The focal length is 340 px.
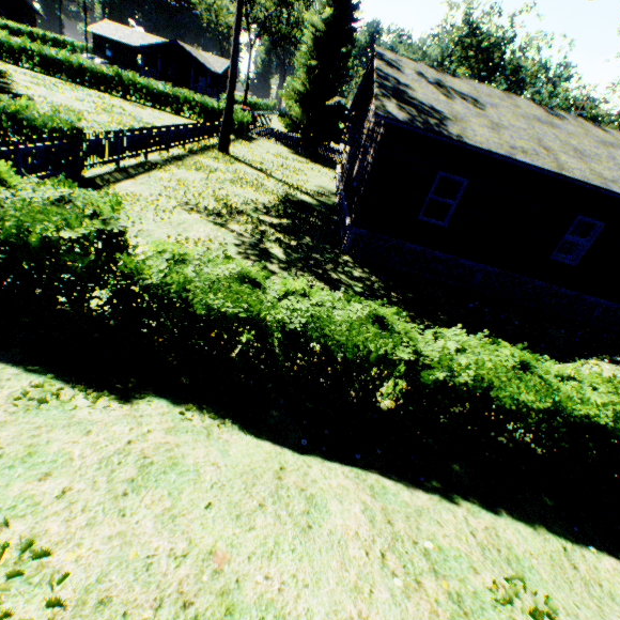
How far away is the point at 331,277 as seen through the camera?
410 inches

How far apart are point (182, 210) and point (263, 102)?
69727mm

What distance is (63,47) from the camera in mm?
61905

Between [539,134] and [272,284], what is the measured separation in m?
11.7

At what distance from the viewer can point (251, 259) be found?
9.93 metres

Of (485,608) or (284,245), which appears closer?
(485,608)

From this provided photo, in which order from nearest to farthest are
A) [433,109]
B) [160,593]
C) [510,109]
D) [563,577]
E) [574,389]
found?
[160,593], [563,577], [574,389], [433,109], [510,109]

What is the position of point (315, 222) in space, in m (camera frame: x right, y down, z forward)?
(0.25, -3.76, 14.66)

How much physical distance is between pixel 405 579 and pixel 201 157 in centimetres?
2115

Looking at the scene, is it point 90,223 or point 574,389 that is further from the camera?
point 574,389

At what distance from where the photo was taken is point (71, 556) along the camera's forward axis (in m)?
2.32

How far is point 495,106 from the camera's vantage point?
12272mm

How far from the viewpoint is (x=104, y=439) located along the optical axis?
3.44 meters

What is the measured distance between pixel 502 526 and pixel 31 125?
48.8ft

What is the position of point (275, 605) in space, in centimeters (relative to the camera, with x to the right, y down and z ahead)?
(-24, 203, 238)

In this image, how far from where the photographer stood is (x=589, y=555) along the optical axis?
4.71 m

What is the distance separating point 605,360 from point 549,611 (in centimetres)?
866

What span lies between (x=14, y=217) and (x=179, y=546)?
4.54 meters

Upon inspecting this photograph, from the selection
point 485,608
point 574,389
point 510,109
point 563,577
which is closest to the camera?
point 485,608

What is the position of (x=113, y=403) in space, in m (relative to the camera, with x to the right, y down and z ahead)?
(-2.42, 1.15, 4.22)

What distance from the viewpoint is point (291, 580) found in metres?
2.55

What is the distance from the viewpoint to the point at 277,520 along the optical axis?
10.0ft
